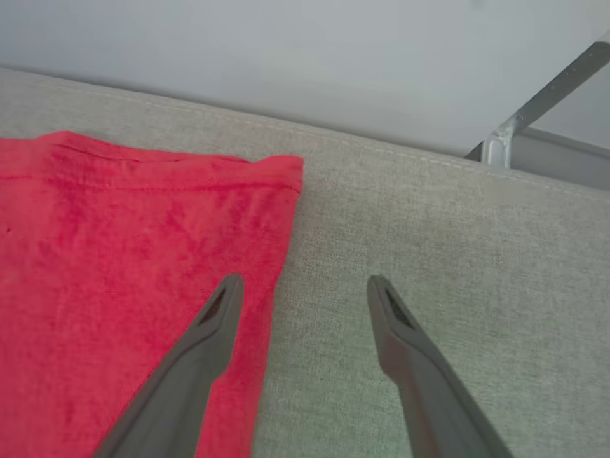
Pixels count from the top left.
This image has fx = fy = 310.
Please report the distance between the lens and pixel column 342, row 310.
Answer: 14.0 cm
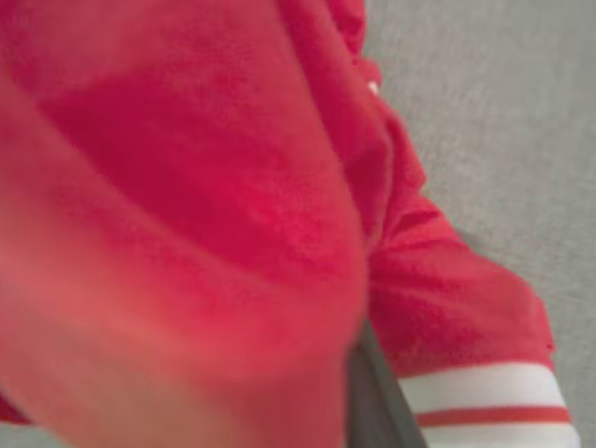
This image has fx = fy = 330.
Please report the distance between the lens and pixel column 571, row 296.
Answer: 13.9 cm
